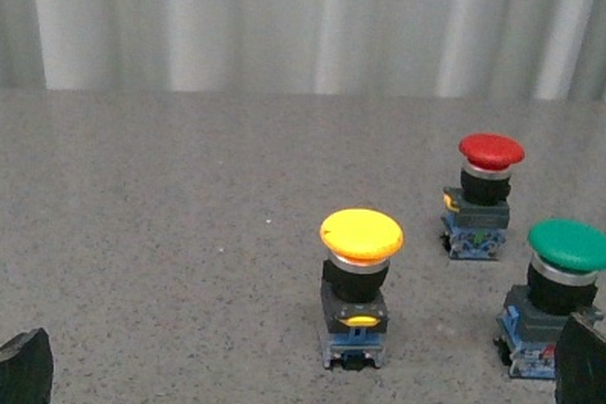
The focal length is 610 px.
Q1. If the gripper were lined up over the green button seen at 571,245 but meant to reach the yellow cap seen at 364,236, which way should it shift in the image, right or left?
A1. left

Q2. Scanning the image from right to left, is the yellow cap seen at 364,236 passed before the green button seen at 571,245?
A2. no

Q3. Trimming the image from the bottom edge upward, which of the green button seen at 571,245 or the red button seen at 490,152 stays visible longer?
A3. the red button

